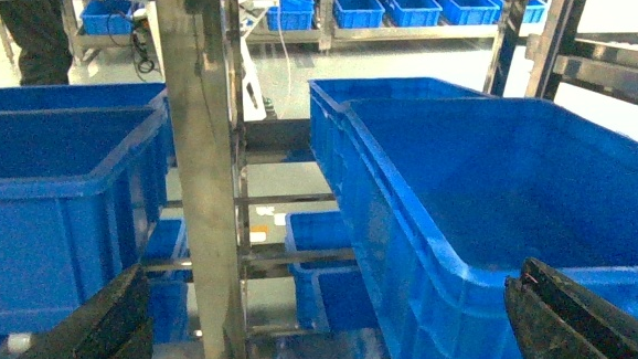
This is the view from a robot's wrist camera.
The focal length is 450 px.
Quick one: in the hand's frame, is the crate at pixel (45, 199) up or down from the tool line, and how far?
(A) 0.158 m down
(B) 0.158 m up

(A) 0.158 m down

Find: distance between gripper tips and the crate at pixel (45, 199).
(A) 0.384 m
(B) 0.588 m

(A) 0.384 m

